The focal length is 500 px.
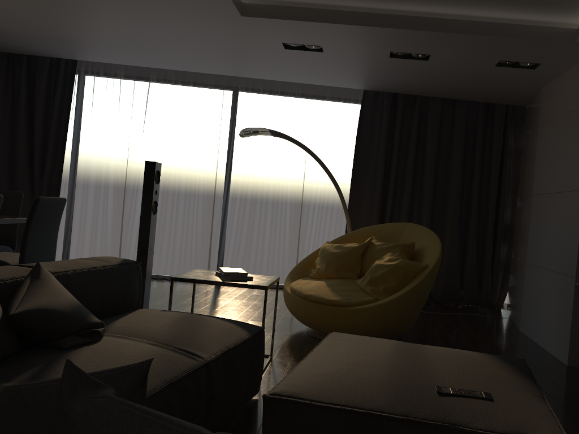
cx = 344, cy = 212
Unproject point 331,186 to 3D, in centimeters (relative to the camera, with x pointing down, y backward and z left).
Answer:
(-33, -635, 16)

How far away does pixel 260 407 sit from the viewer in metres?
2.59

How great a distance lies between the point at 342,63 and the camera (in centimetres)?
488

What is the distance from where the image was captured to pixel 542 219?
4.74m

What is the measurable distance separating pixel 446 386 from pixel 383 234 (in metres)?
2.92

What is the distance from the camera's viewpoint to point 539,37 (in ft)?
12.5

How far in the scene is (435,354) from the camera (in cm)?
230

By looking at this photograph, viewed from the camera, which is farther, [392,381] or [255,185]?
[255,185]

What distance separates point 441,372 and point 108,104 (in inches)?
222

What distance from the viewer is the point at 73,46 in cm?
515

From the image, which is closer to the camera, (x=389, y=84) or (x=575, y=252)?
(x=575, y=252)

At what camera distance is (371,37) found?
409 cm

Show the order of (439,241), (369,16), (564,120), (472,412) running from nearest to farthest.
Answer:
(472,412), (369,16), (439,241), (564,120)

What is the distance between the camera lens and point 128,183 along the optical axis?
6.16 metres

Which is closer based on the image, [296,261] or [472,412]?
[472,412]

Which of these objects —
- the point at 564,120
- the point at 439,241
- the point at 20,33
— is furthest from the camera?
the point at 20,33

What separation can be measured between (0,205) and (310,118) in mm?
3754

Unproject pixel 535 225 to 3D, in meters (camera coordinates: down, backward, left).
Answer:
(0.13, -4.91, -1.89)

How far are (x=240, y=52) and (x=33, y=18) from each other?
180 cm

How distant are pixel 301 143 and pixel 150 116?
2.36m

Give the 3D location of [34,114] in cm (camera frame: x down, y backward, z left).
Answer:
(-115, -588, 366)

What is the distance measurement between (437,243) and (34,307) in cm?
301

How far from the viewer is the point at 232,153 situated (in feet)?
20.3
